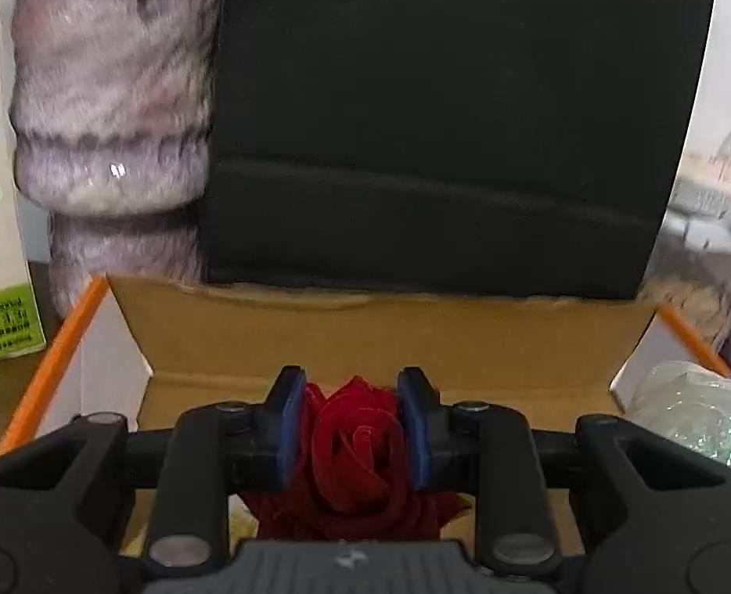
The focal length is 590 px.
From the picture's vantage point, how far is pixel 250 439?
0.330ft

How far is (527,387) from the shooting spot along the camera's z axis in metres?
0.35

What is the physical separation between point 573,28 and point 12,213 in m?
0.31

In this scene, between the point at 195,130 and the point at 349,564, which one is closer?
the point at 349,564

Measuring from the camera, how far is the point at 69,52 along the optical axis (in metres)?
0.24

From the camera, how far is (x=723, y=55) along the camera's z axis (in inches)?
14.33

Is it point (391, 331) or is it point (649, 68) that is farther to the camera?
point (391, 331)

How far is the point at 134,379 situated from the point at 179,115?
0.470ft

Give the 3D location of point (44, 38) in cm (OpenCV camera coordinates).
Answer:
(-16.1, -12.5, 23.9)

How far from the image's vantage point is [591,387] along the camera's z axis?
35.6 cm

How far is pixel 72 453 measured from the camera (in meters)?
0.09

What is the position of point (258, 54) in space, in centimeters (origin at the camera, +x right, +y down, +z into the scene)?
(-5.3, -11.9, 26.8)

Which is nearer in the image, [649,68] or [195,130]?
[649,68]

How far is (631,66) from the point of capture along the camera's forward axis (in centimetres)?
25.9

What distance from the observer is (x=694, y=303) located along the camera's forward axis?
35.3cm

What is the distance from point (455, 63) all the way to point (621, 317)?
0.585 feet

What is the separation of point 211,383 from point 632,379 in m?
0.26

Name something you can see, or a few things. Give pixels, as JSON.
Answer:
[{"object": "red rose", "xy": [358, 448]}]
